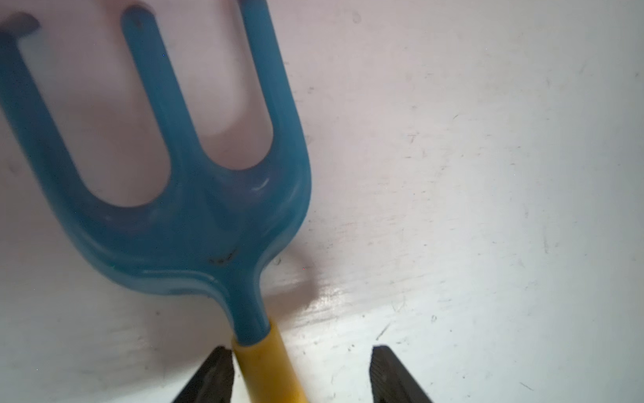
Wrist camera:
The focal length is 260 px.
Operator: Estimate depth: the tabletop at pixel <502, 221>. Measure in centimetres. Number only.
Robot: 15.3
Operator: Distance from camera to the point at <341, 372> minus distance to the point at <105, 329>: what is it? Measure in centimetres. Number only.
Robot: 4.1
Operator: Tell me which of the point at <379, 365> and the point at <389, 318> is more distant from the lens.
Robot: point at <389, 318>
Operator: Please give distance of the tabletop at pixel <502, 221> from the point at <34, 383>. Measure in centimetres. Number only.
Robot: 21.3
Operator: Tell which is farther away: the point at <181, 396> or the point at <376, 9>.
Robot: point at <376, 9>
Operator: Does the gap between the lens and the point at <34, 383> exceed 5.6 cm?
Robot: Yep
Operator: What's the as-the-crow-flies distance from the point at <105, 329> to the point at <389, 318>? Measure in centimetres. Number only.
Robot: 11.9
